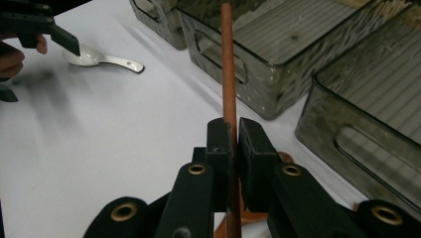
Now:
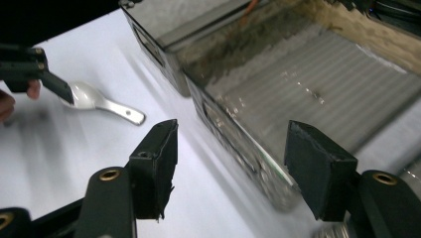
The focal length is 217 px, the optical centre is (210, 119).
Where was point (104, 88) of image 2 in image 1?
[105, 50]
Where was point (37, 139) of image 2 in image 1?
[44, 93]
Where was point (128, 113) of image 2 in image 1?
[129, 63]
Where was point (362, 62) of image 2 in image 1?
[334, 12]
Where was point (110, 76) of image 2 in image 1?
[110, 41]
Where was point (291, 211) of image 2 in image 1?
[275, 118]
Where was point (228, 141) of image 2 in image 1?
[219, 66]
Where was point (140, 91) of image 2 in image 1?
[138, 50]
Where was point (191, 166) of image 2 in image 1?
[187, 97]
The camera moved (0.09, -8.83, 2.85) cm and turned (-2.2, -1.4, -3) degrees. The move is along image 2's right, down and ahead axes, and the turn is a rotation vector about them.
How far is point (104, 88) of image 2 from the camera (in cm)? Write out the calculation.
Same point in image 1: (105, 50)
Lens distortion: small
Without the rotation = (105, 50) rotated by (2.2, 1.4, 3) degrees = (114, 36)
Shift in y = 36 − 88 = -52 px
Pixels from centre = 36 − 119 = -83 px
Depth = (focal length × move down − pixels from centre × move ahead) ÷ shift = (217 × (-8.83) − (-83) × 2.85) ÷ (-52) = (-1916.11 − (-236.55)) ÷ (-52) = -1679.56 ÷ (-52) = 32.3 cm
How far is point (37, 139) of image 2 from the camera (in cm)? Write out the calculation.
Same point in image 1: (44, 93)
Lens distortion: small
Without the rotation = (44, 93) rotated by (2.2, 1.4, 3) degrees = (53, 77)
Shift in y = 77 − 139 = -62 px
Pixels from centre = 77 − 119 = -42 px
Depth = (focal length × move down − pixels from centre × move ahead) ÷ shift = (217 × (-8.83) − (-42) × 2.85) ÷ (-62) = (-1916.11 − (-119.7)) ÷ (-62) = -1796.41 ÷ (-62) = 29.0 cm
